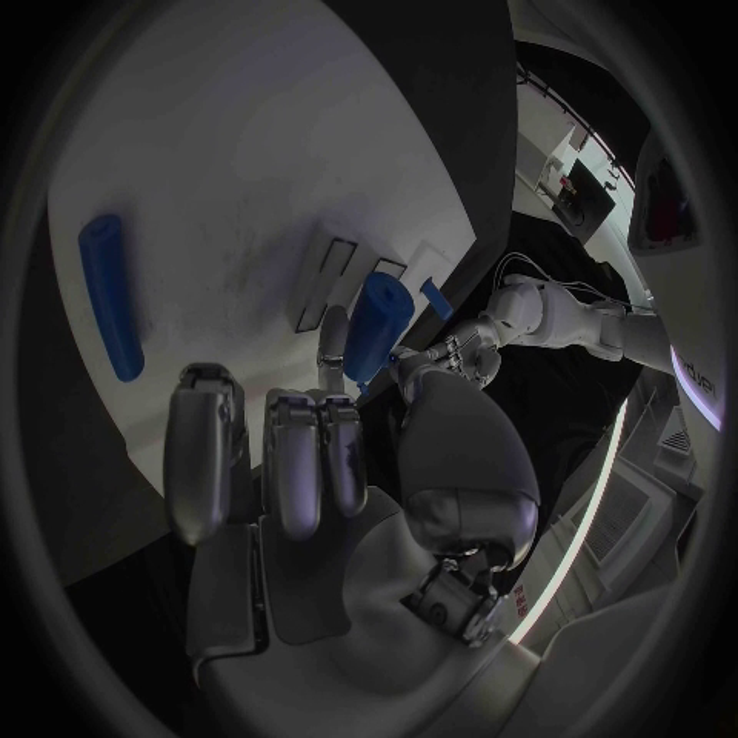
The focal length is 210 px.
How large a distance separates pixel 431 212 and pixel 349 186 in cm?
9.4

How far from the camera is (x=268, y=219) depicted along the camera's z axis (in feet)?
0.237

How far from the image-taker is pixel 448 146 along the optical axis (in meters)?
0.105

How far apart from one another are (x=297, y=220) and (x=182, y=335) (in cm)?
6.9

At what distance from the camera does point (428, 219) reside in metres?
0.152

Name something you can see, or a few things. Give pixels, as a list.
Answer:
- blue peg (374, 326)

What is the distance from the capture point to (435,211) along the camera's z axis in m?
0.152

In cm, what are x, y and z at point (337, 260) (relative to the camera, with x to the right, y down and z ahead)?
(-1.4, -4.6, 10.4)

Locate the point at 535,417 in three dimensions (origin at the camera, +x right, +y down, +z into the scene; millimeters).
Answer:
(882, 200, 838)

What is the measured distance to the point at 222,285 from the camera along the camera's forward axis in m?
0.077

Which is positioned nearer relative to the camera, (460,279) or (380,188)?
(380,188)

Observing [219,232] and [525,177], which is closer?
[219,232]

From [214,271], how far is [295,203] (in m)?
0.041

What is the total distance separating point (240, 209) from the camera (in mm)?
61

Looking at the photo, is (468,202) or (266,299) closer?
(266,299)

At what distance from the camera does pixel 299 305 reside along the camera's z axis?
11.4 cm

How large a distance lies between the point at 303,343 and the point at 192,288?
0.098m

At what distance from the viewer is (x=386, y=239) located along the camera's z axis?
136 millimetres
